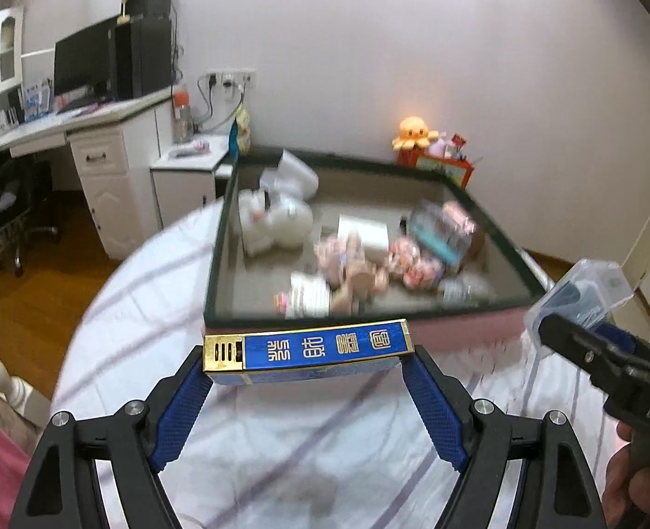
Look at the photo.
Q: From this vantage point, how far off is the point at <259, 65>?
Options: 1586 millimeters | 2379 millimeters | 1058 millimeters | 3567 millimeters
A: 1058 millimeters
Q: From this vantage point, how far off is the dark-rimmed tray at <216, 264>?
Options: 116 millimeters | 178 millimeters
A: 178 millimeters
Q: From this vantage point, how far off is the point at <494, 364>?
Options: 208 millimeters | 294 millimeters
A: 208 millimeters
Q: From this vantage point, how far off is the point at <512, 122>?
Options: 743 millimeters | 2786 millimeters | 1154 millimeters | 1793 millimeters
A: 1154 millimeters
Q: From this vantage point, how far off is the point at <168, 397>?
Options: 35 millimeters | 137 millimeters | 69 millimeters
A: 69 millimeters
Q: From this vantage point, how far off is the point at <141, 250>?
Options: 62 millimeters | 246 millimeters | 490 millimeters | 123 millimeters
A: 246 millimeters
